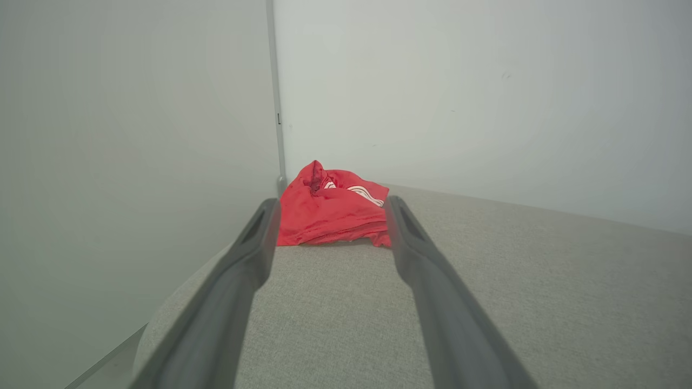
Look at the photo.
Q1. Who's closer to the camera, point (310, 301) or the garment located at (332, 213)?
A1. Point (310, 301).

Q2. Who's closer to the camera, point (507, 103) or point (109, 230)?
A2. Point (109, 230).

Q3. Who's closer to the camera, point (439, 46) or point (266, 138)?
A3. Point (439, 46).

